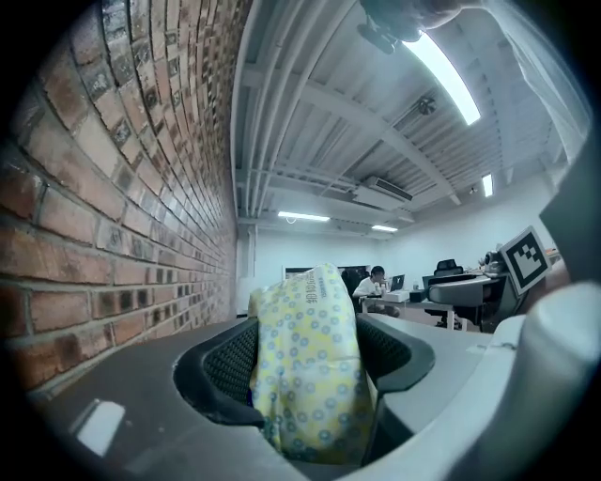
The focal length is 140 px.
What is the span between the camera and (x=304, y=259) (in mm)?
4437

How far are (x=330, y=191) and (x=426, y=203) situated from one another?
10.389ft

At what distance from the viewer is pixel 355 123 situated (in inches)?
48.51

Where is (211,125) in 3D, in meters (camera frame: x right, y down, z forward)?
(-0.515, -0.652, 0.573)

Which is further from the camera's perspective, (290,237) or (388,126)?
(290,237)

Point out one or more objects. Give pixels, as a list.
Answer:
- tissue pack (309, 362)

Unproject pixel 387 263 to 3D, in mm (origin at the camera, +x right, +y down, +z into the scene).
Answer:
(3221, 839, 4987)

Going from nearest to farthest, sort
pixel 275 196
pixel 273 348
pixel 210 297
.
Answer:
pixel 273 348 → pixel 210 297 → pixel 275 196

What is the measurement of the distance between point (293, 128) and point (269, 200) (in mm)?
1978

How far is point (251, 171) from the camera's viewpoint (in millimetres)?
1792

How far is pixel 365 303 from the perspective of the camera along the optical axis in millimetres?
1779

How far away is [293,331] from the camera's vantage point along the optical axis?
0.237 ft

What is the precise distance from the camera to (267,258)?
3.94 metres

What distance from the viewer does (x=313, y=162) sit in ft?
7.42

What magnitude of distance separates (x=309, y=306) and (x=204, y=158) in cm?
90.7

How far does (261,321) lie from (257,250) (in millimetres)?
3985

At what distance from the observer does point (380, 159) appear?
81.65 inches

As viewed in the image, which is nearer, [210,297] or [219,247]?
[210,297]
